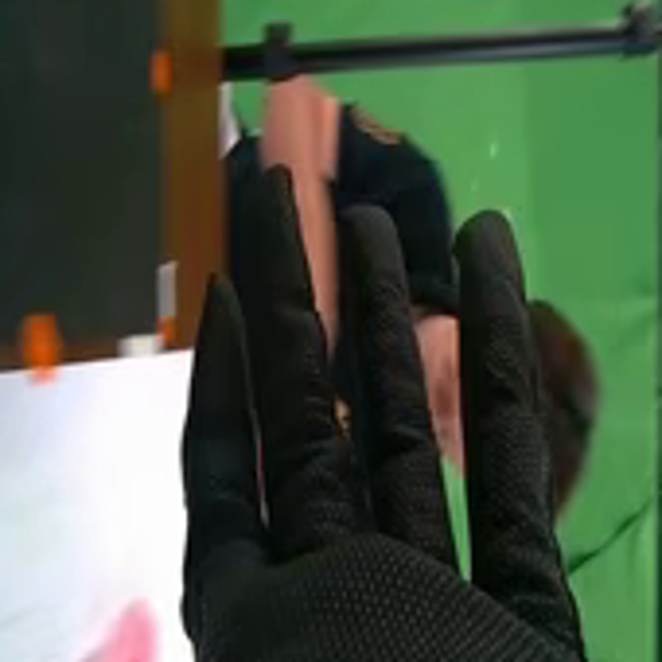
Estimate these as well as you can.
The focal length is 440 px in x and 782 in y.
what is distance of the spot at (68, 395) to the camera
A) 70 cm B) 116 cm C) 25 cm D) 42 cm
C
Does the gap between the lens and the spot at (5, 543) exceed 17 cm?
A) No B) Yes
B
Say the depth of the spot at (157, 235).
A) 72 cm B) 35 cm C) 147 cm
B
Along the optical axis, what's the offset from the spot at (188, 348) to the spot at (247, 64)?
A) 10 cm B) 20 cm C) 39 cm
A
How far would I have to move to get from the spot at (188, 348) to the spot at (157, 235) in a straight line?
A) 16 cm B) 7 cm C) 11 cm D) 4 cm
B
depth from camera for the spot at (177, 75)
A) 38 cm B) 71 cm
A
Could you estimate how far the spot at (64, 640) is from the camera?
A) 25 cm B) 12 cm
A
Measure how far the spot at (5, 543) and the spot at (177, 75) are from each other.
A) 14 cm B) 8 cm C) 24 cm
C
